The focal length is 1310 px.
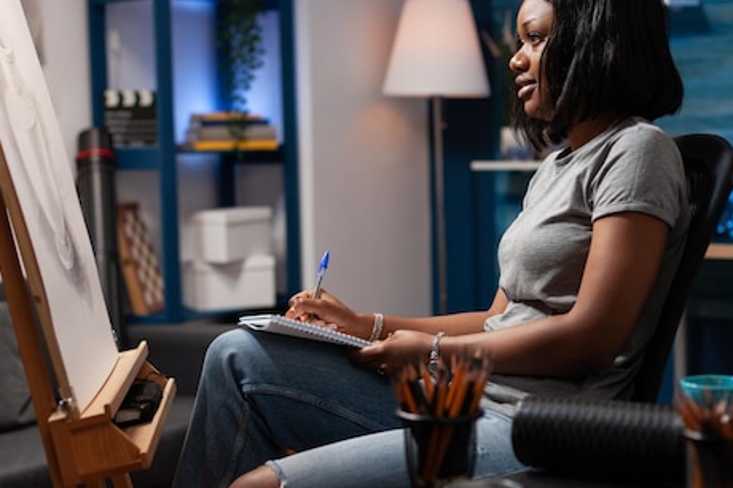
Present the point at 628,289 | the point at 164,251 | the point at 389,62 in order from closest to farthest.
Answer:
the point at 628,289 → the point at 164,251 → the point at 389,62

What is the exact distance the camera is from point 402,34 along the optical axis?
182 inches

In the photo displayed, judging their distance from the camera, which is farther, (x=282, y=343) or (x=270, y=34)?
(x=270, y=34)

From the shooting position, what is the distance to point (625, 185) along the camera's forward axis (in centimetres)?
179

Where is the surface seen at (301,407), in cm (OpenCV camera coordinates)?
(-10, 24, 193)

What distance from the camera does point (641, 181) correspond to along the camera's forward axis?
1.79m

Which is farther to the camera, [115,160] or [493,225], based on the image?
[493,225]

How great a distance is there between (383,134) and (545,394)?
3.04 metres

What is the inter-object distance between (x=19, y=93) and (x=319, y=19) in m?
2.42

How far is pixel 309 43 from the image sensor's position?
4.44m

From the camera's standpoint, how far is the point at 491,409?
1814 millimetres

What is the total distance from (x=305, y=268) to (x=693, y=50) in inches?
59.5

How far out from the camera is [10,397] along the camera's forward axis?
3204 millimetres

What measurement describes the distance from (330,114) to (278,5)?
414 mm

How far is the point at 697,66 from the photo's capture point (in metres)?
4.38

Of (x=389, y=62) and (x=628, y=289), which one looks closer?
(x=628, y=289)

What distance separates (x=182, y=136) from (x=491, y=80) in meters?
1.28

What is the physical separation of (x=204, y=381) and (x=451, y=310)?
10.6 ft

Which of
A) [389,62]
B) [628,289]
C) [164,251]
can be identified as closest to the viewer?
[628,289]

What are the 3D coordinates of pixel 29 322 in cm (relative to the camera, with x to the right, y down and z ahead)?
(-49, 11, 189)

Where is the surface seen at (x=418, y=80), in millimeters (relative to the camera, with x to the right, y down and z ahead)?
(180, -567, 4536)

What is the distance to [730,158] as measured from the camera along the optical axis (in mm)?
1946

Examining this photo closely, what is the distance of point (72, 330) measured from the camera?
199 centimetres
